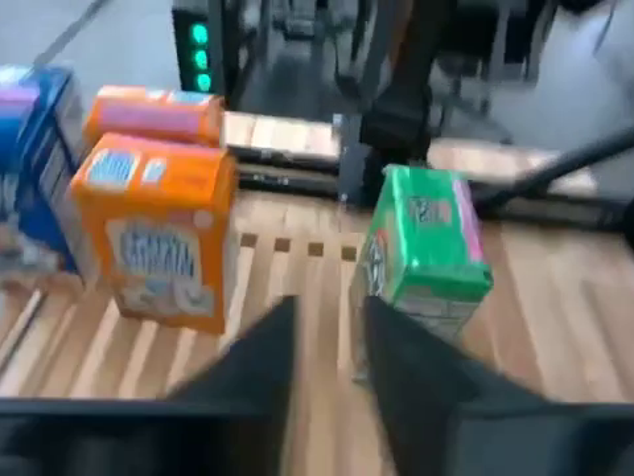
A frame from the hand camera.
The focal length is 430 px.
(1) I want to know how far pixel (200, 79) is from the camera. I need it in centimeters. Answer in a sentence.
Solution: From where the picture was taken, pixel (200, 79) is about 206.2 cm away.
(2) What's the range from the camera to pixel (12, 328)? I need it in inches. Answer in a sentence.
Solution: From where the picture was taken, pixel (12, 328) is about 10.6 in away.
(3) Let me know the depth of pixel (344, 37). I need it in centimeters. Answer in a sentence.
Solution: Pixel (344, 37) appears at a camera distance of 251.3 cm.
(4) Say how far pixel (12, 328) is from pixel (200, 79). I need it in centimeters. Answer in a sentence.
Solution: The real-world distance between pixel (12, 328) and pixel (200, 79) is approximately 201.0 cm.
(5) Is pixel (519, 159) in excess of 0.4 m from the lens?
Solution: yes
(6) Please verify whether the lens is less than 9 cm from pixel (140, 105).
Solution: no
